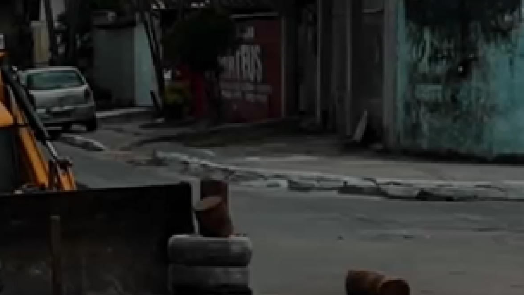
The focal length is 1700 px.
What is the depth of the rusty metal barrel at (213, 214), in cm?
1267.2
